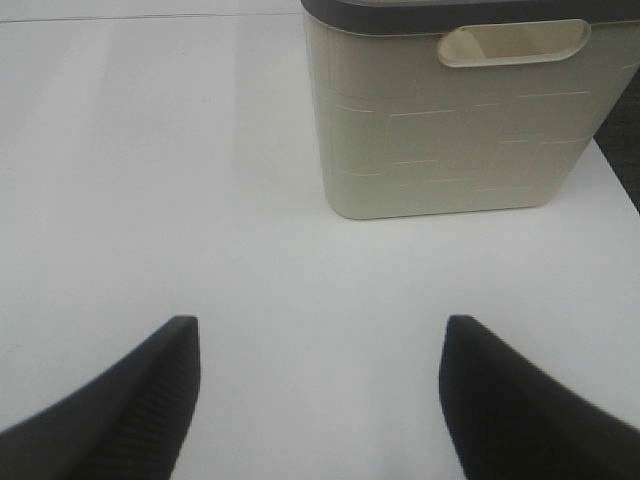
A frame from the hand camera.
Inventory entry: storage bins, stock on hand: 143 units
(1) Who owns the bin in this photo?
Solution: Can't tell from the photo.
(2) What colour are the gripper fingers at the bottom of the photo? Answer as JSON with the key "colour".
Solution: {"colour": "black"}
(3) Say which is nearer to the lens: pixel (179, 184) or pixel (373, 154).
Solution: pixel (373, 154)
(4) Measured from the camera, is the beige bin at (455, 120) farther than pixel (448, 231)?
Solution: No.
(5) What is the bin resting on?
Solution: The bin is on a pale, flat tabletop.
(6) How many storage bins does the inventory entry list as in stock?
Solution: 143 units
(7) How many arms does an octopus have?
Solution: Eight arms
(8) Range to pixel (476, 314)? In mm, please. Roughly is fine. Number only.
Solution: 402
